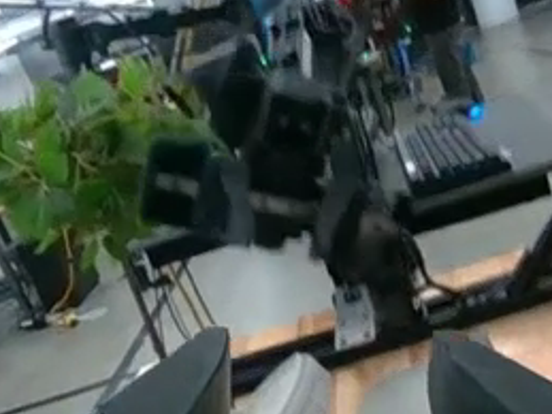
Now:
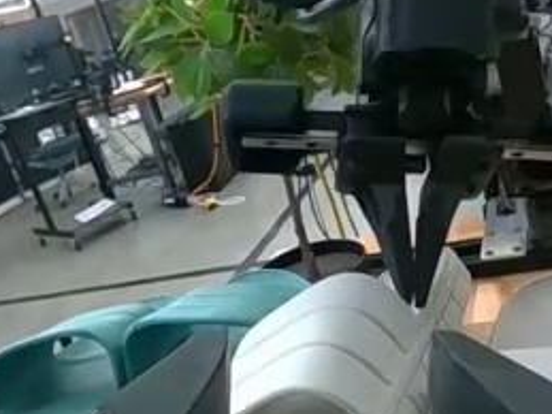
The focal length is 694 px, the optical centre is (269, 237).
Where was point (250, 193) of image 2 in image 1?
[112, 303]
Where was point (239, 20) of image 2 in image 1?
[73, 158]
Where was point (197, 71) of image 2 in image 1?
[36, 210]
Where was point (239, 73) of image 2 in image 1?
[79, 207]
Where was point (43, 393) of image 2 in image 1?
out of view
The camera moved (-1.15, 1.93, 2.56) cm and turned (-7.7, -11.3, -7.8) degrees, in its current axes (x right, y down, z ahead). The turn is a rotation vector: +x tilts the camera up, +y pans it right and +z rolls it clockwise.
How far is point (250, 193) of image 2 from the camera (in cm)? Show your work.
Match in image 1: (112, 303)
Lens distortion: small
Without the rotation = (112, 303) rotated by (7.7, 11.3, 7.8) degrees = (250, 197)
Disparity in y = 197 - 193 = 4 px, too small to triangulate
Depth by eye: about 401.7 cm
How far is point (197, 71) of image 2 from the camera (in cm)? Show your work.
Match in image 1: (36, 210)
Lens distortion: small
Without the rotation = (36, 210) rotated by (7.7, 11.3, 7.8) degrees = (190, 97)
Disparity in y = 97 - 71 = 26 px
Pixels from centre = 97 - 237 = -140 px
Depth = (focal length * move down - pixels from centre * move ahead) / disparity = (694 * 1.93 - (-140) * 2.56) / 26 = (1339.42 - (-358.4)) / 26 = 1697.82 / 26 = 65.3 cm
